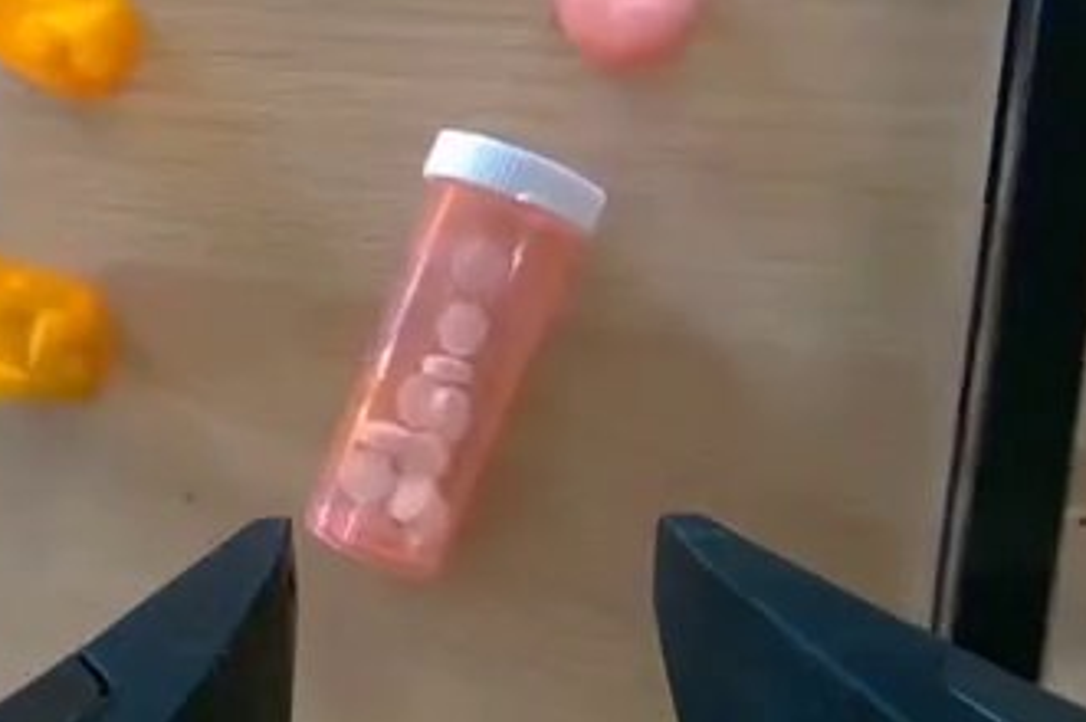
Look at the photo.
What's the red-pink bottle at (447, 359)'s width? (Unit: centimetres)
2.3 cm
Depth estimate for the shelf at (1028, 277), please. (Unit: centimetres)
12.4 cm
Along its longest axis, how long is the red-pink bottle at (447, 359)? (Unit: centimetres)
6.4 cm
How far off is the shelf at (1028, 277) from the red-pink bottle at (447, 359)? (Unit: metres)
0.077 m
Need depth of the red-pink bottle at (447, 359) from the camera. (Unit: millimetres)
162 mm
